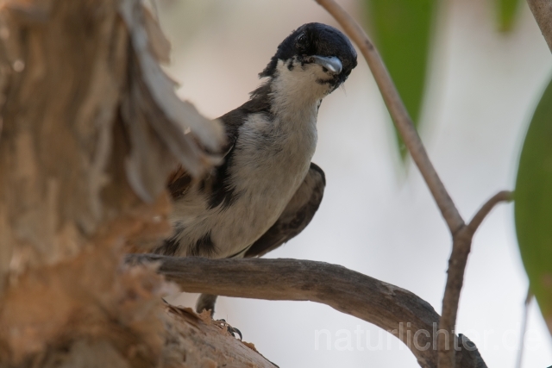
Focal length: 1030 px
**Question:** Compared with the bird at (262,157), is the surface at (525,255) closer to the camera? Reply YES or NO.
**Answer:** YES

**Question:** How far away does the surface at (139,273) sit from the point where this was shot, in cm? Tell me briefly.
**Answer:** Around 22.9 cm.

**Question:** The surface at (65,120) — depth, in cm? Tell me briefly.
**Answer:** Looks like 21.0 cm.

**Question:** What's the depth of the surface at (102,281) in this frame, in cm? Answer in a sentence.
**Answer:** The surface at (102,281) sits about 22.4 cm away.

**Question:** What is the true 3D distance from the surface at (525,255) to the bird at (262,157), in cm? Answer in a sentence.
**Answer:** They're about 15.0 cm apart.

